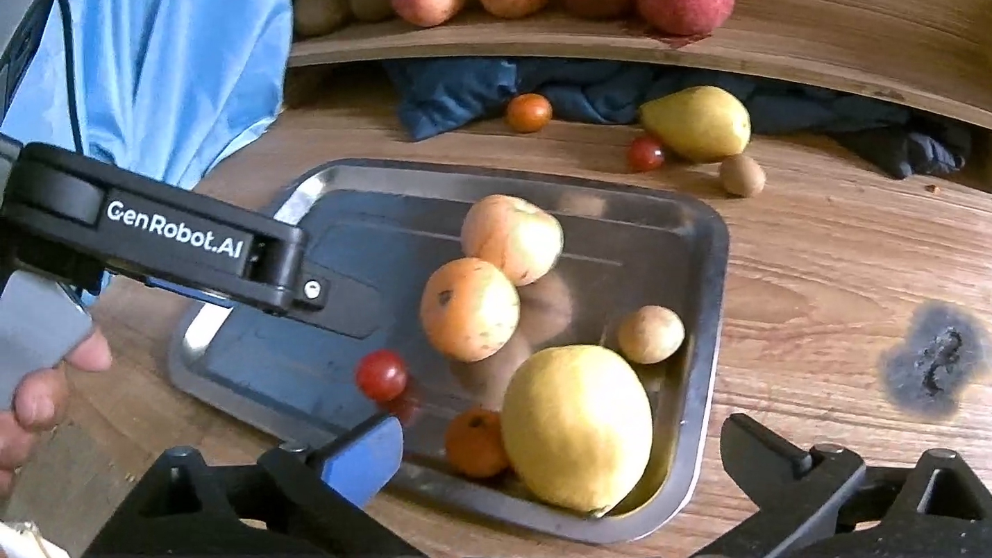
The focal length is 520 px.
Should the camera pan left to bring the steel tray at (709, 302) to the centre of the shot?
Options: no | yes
no

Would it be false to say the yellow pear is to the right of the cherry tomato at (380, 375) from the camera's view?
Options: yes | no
no

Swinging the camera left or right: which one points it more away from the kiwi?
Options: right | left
left

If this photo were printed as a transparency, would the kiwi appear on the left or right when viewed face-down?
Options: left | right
left

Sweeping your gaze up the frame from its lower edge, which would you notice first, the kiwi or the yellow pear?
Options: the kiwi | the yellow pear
the yellow pear

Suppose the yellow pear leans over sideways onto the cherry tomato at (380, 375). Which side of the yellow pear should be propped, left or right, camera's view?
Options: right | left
left

